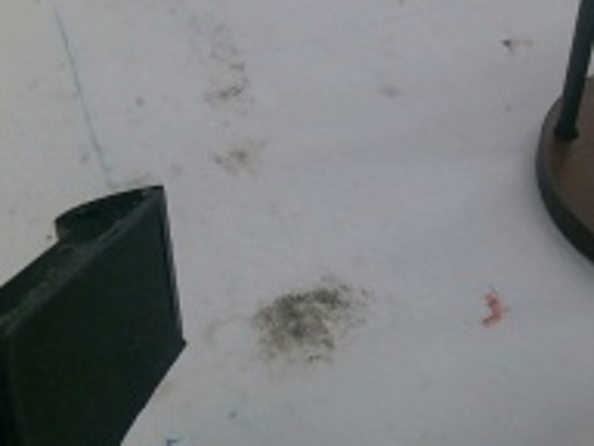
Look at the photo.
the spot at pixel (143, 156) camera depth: 9.9 in
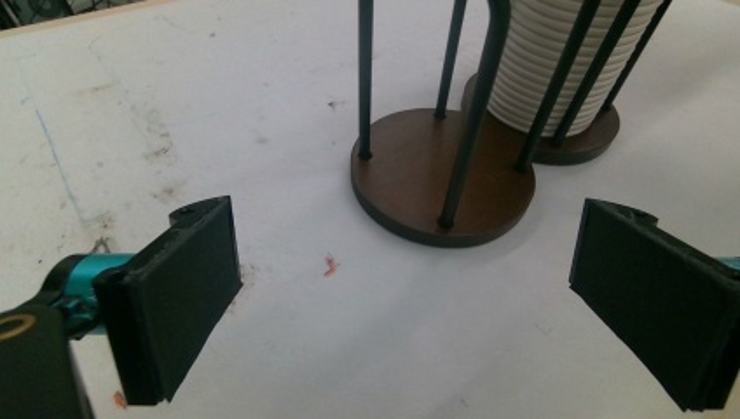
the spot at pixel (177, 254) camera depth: 2.8 in
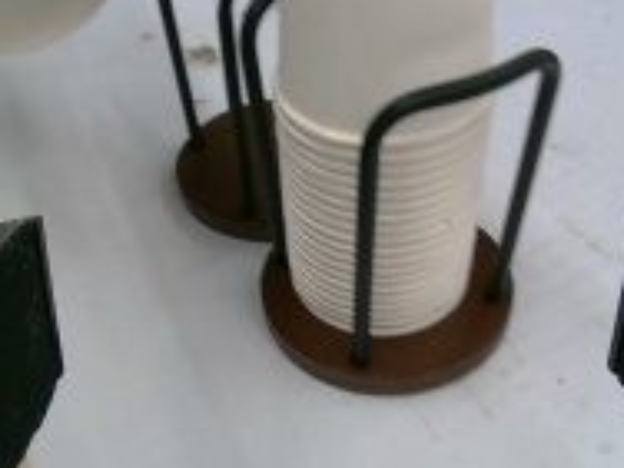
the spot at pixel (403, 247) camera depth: 10.0 in
